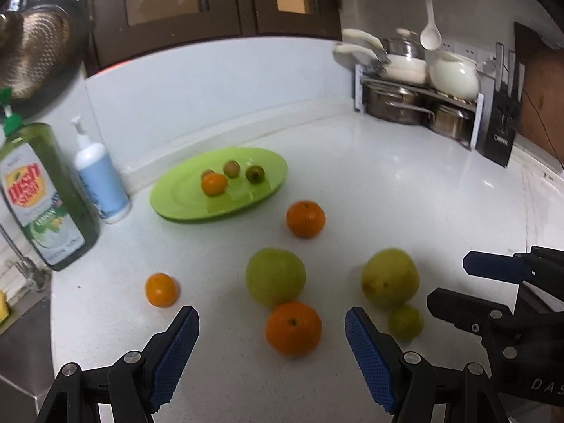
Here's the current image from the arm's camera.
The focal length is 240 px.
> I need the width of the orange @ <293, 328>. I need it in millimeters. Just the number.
41
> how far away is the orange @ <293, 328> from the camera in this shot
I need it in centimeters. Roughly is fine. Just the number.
15
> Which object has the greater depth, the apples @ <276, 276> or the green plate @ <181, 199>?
green plate
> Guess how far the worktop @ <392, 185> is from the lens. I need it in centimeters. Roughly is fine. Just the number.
33
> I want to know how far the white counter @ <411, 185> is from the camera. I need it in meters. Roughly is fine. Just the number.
0.33
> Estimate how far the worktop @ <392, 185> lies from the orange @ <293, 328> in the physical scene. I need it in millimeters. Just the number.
292
